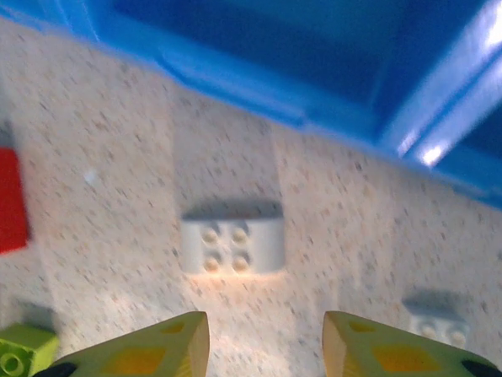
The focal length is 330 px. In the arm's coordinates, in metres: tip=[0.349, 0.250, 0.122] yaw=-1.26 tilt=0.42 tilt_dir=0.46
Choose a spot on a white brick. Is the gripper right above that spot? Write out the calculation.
White brick: pixel (233, 245)
Going straight down, the gripper lands at: (276, 258)
Offset right in the image ≈ -0.023 m
Offset up in the image ≈ 0.010 m
Image right, in the arm's axes = (cos(yaw), sin(yaw)) = (cos(-1.26), sin(-1.26)) = (0.306, -0.952)
Image up, in the arm's axes = (-sin(yaw), cos(yaw)) = (0.952, 0.306)
Move = offset right * image right + offset up * image up = -0.023 * (0.306, -0.952) + 0.010 * (0.952, 0.306) = (0.002, 0.025) m
New position = tip + move = (0.349, 0.250) + (0.002, 0.025) = (0.351, 0.275) m
Distance to move = sqrt(0.002^2 + 0.025^2) = 0.025 m
Lined up (within 0.02 m)? 0.025 >= 0.02, so no
